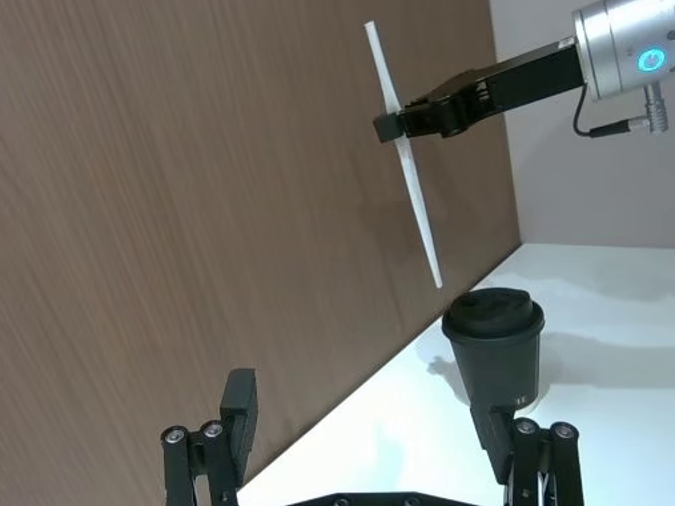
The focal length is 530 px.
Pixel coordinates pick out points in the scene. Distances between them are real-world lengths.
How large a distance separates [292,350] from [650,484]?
322 millimetres

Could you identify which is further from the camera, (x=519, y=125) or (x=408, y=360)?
(x=519, y=125)

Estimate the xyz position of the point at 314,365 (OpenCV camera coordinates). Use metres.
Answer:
(-0.023, 0.117, 0.542)

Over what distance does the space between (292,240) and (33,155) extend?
9.17 inches

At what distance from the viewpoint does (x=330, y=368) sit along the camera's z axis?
0.561 meters

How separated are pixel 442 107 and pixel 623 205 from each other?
1.791ft

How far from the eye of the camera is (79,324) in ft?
1.214

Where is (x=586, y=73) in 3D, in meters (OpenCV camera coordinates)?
(0.149, -0.107, 0.314)

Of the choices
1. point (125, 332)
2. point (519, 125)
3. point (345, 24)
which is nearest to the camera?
point (125, 332)

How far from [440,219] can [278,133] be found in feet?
0.941

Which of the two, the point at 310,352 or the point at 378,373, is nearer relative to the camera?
the point at 310,352

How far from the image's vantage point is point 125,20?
386 millimetres

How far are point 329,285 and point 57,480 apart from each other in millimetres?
296

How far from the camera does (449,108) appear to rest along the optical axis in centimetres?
33.3

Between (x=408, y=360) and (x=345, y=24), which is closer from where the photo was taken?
(x=345, y=24)

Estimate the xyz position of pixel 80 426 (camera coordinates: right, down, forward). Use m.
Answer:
(-0.185, 0.125, 0.373)

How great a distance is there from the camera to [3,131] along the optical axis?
1.094 ft

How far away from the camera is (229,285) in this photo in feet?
1.514

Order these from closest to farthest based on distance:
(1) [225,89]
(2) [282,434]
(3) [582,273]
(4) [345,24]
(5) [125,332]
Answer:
1. (5) [125,332]
2. (1) [225,89]
3. (2) [282,434]
4. (4) [345,24]
5. (3) [582,273]

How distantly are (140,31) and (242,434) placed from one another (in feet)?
1.118

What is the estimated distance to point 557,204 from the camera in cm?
81.6

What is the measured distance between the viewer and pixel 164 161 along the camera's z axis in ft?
1.353

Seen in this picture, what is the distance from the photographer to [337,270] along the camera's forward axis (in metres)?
0.560
